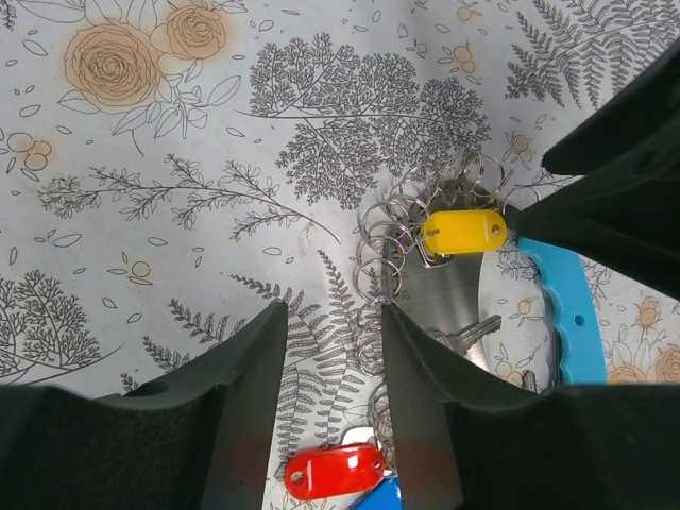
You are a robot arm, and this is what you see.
If this photo were printed on thin paper and viewed through the back against a light, would the yellow-headed key at 463,231 appear to the left or right of the red-headed key at 338,473?
left
Sweeping your gaze from the left side of the picture, which of the yellow-headed key at 463,231 or the red-headed key at 338,473 would you notice later?
the yellow-headed key
Measuring in pixels up from the bottom edge of the photo, is the yellow-headed key at 463,231 at a greater height than the red-headed key at 338,473?
yes
